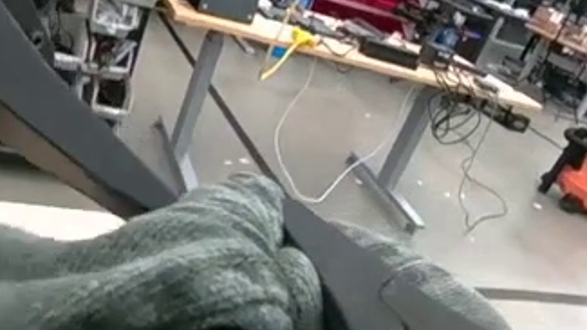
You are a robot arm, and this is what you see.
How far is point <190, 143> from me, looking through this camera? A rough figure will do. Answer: Approximately 2.9 m
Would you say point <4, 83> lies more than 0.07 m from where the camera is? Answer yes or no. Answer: Yes
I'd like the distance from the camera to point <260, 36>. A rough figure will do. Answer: Approximately 2.1 m
